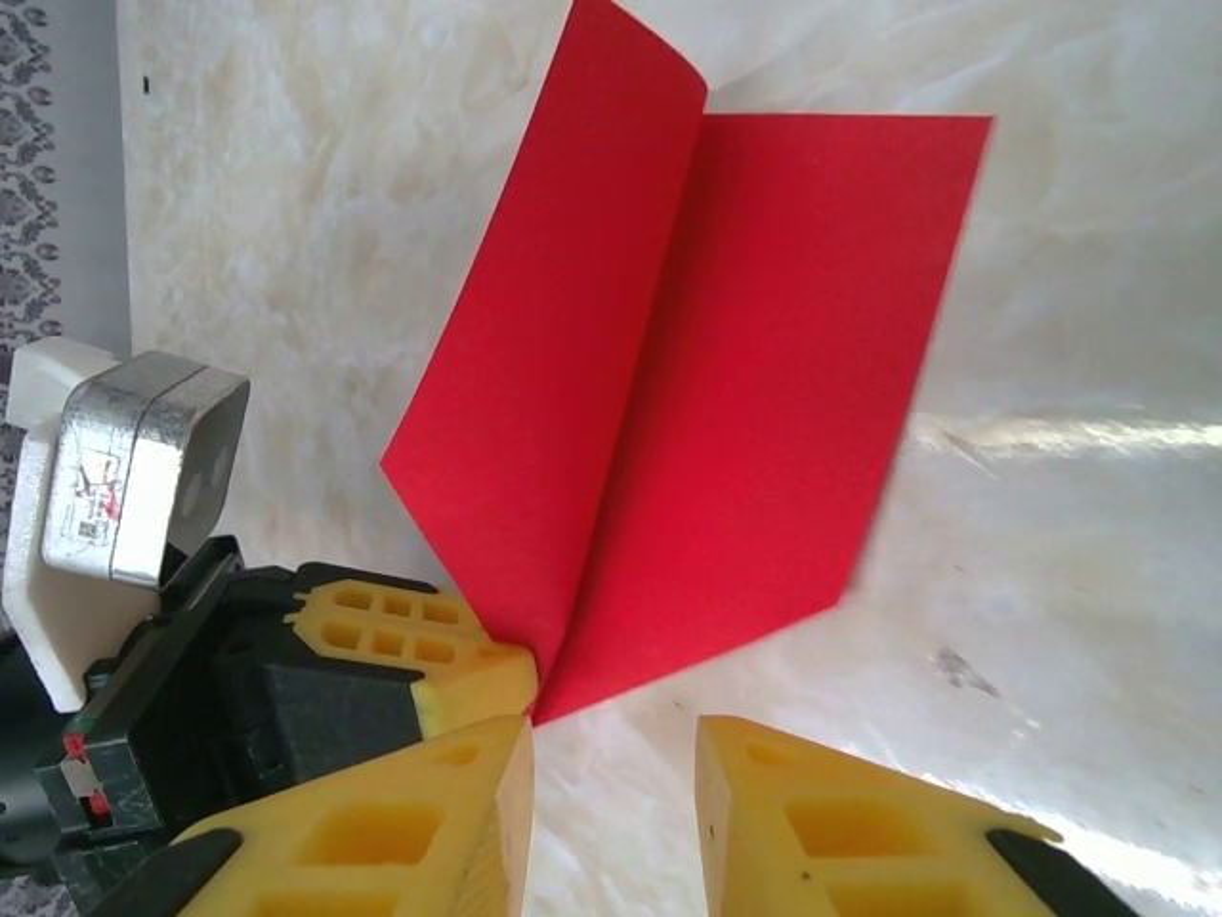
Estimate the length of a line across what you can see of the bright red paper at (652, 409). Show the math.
Actual size ≈ 16.5 cm
Opposite edges: (558, 713), (745, 115)
Size in pixels = √((745 − 558)² + (713 − 115)²) = 627 px
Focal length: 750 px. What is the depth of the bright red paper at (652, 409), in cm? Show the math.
Depth = focal length × actual size / size in pixels = 750 × 16.5 / 627 = 19.7 cm
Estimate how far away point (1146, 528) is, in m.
0.120
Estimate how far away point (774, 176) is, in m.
0.164
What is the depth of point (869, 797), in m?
0.069
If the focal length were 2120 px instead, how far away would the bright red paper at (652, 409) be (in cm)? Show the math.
Depth = focal length × actual size / size in pixels = 2120 × 16.5 / 627 = 55.8 cm
